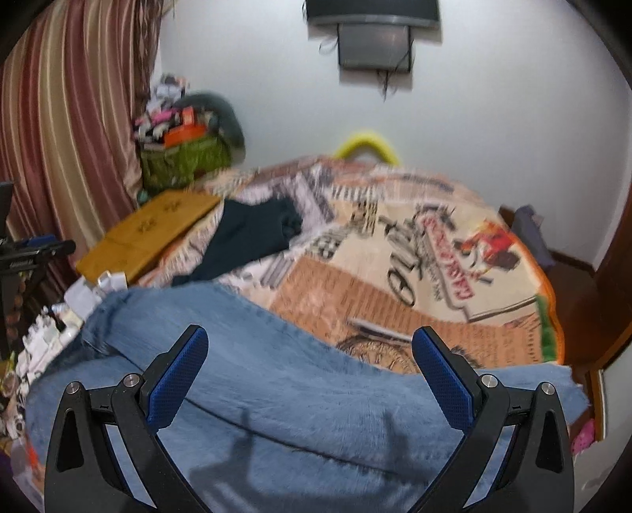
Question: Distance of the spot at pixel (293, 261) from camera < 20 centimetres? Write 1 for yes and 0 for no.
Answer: 0

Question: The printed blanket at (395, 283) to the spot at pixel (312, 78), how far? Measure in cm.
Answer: approx. 138.8 centimetres

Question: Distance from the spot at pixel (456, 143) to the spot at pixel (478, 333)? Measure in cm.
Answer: approx. 128.4 centimetres

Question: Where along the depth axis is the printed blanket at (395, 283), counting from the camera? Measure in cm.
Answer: approx. 35.4 centimetres

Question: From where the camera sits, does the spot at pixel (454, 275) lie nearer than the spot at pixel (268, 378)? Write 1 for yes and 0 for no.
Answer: 0

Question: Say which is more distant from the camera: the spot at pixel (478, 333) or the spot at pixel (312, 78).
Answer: the spot at pixel (312, 78)

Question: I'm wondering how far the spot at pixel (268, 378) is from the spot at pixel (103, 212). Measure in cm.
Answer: approx. 169.7 centimetres

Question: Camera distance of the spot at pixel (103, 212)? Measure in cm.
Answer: approx. 117.4 centimetres

